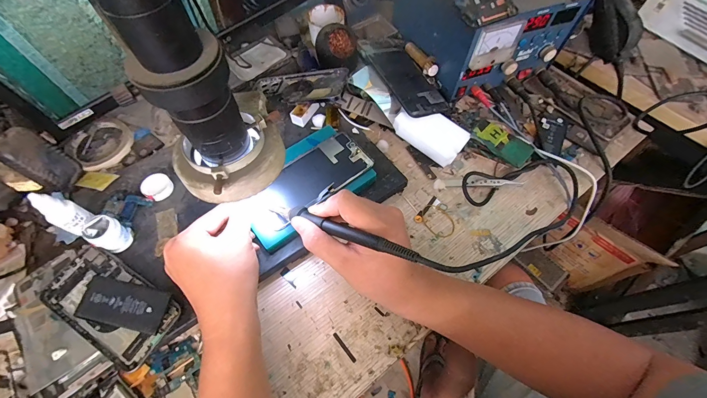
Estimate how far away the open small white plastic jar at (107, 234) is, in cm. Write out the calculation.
Endpoints: (85, 224), (130, 246)
Actual size ≈ 5.8 cm
Size in pixels = sqrt((130 - 85)^2 + (246 - 224)^2) = 50 px
Focal length ≈ 310 px
Distance = focal length * actual size / size in pixels = 310 * 5.8 / 50 = 36.0 cm
